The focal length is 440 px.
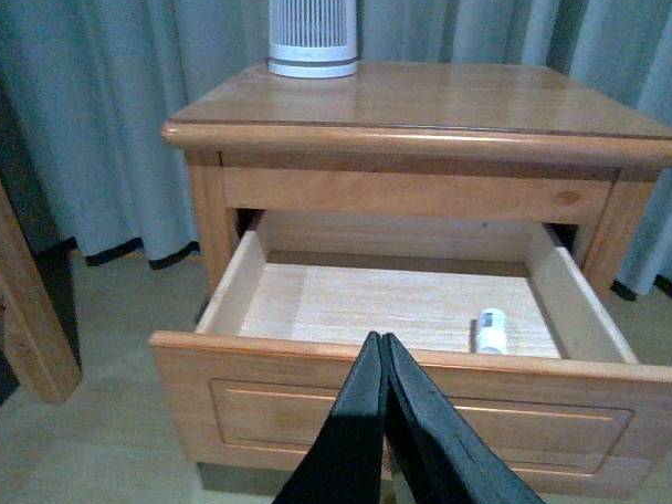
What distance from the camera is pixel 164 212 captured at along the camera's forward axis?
3.244 ft

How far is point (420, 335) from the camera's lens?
0.443 metres

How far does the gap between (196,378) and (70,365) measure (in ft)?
1.759

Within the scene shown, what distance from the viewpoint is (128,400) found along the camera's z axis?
0.703 meters

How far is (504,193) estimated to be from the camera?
1.411 feet

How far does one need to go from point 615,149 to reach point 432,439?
41.2 cm

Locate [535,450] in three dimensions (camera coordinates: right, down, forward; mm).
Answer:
(142, 142, 310)

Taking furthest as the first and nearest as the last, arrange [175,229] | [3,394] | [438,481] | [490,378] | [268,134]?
[175,229] → [3,394] → [268,134] → [490,378] → [438,481]

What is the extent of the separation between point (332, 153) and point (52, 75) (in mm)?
684

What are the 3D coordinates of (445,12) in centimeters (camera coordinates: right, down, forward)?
(18.8, -41.0, 75.4)

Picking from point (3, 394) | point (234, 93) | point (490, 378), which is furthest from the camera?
point (3, 394)

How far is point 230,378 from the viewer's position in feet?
0.977

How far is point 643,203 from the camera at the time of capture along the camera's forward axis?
0.411 meters

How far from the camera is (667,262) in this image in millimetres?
952

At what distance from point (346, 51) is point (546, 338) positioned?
0.450 meters

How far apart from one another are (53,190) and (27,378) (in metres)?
0.450

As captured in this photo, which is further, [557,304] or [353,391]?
[557,304]

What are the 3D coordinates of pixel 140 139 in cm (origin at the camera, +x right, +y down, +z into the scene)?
(-38.3, -22.0, 86.6)

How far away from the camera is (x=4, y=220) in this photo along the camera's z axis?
21.81 inches

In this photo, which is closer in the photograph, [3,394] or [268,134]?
[268,134]

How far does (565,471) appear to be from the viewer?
0.321m

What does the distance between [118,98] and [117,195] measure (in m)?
0.267

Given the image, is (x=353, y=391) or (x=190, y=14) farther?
(x=190, y=14)
